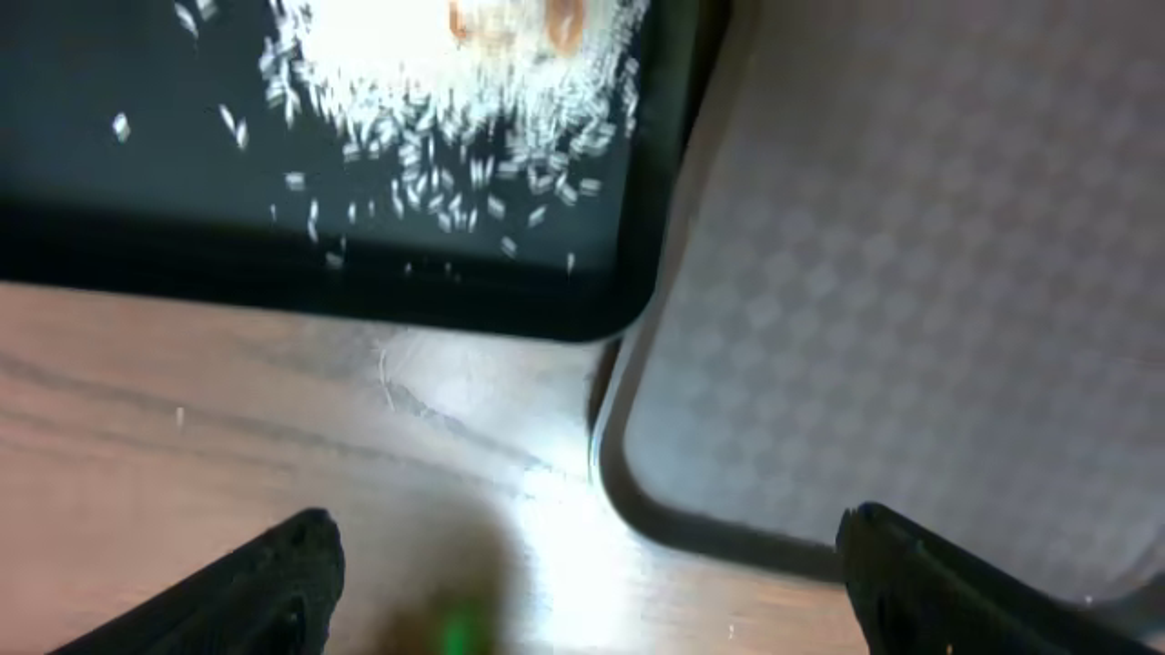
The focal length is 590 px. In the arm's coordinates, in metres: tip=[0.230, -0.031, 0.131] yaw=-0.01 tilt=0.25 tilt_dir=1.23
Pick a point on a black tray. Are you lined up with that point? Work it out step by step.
Black tray: pixel (91, 57)
Spot straight below the gripper: (554, 336)
Error right in the image: about -0.153 m
Error up in the image: about 0.096 m
Image right, in the arm's axes = (cos(yaw), sin(yaw)) = (cos(-0.01), sin(-0.01)) = (1.000, -0.010)
Image up, in the arm's axes = (-sin(yaw), cos(yaw)) = (0.010, 1.000)
Move = error right * image right + error up * image up = -0.153 * (1.000, -0.010) + 0.096 * (0.010, 1.000) = (-0.152, 0.098) m
Goal = tip + move = (0.230, -0.031) + (-0.152, 0.098) = (0.078, 0.067) m
Distance to move = sqrt((-0.152)^2 + 0.098^2) = 0.181 m
Lined up (within 0.02 m)? 0.181 >= 0.02, so no
